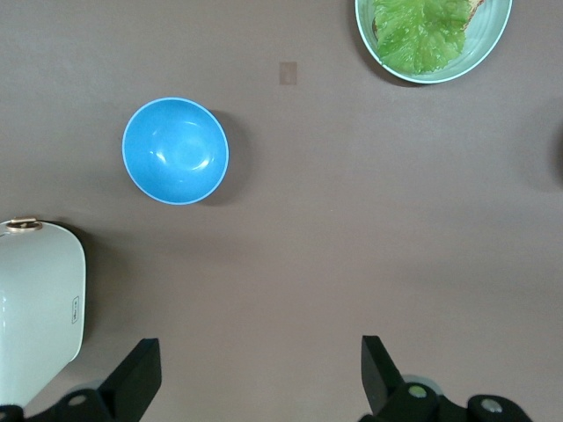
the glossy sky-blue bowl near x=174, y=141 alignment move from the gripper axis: left: 14.4 cm and up: 13.7 cm
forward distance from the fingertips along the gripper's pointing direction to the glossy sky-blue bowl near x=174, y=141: 32.5 cm
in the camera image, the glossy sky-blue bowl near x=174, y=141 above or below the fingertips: above
